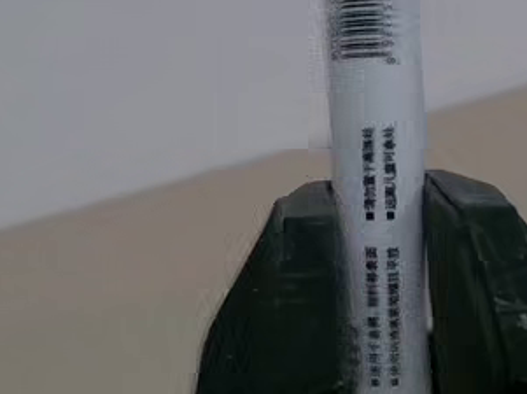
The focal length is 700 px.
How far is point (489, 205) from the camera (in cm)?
7.8
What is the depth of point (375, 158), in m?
0.091
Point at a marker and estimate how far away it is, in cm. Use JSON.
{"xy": [375, 98], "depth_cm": 9.2}
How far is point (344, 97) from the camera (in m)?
0.093
